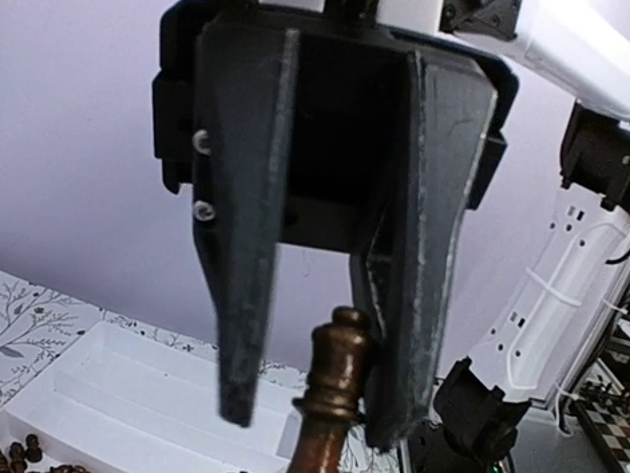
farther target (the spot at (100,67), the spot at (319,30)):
the spot at (100,67)
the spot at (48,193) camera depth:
60 centimetres
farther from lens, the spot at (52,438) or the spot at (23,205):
the spot at (23,205)
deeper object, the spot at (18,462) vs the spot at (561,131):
the spot at (561,131)
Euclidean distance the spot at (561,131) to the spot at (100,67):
62 centimetres
